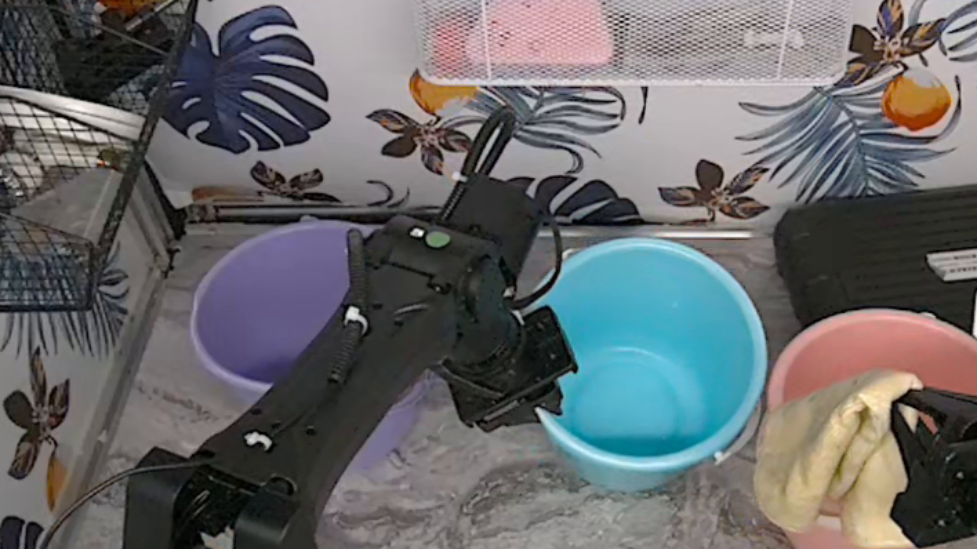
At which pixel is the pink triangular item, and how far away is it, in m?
(544, 22), 0.890 m
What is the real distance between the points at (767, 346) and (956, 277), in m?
0.33
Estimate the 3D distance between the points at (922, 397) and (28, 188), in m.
0.73
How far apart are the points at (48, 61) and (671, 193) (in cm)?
66.9
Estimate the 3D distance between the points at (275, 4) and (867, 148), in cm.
66.0
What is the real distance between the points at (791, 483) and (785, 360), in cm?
24.0
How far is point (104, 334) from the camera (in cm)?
116.3
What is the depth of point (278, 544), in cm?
49.4
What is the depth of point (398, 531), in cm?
99.5
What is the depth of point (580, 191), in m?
1.24
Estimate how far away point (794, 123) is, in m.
1.15
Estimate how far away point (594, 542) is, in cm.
98.7
